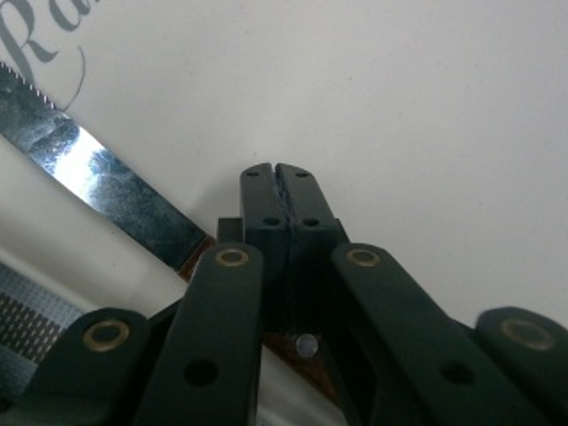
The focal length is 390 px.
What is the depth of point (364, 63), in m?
0.120
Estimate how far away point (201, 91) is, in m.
0.113
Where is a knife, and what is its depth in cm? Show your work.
Pixel: (15, 109)
Edge pixels: (22, 152), (58, 110)
Size in the image = √((58 - 22)² + (152 - 110)²) = 55 px
True size ≈ 1.5 cm
Distance = focal length · true size / size in the image = 390 · 1.5 / 55 = 10.6 cm
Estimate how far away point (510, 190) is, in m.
0.122
